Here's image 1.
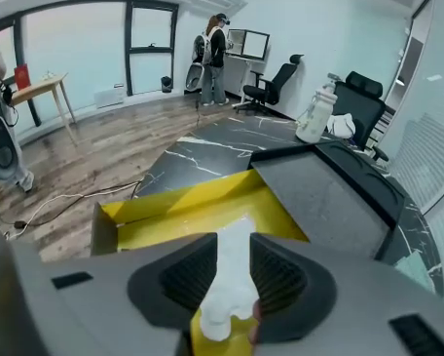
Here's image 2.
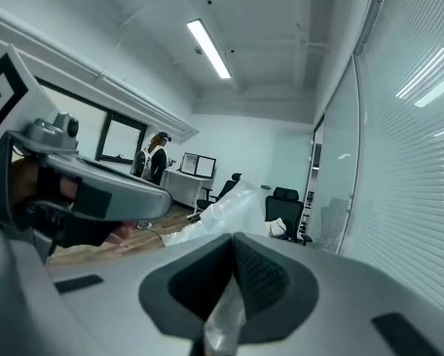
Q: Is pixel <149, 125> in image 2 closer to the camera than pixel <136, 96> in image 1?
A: no
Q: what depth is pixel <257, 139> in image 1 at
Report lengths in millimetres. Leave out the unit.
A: 387
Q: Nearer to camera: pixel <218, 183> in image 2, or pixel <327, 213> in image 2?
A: pixel <327, 213> in image 2
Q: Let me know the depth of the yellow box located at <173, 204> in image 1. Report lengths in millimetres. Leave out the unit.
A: 199
